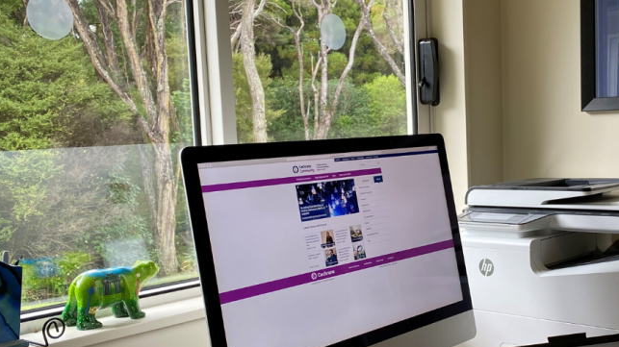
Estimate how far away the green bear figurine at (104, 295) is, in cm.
123.4
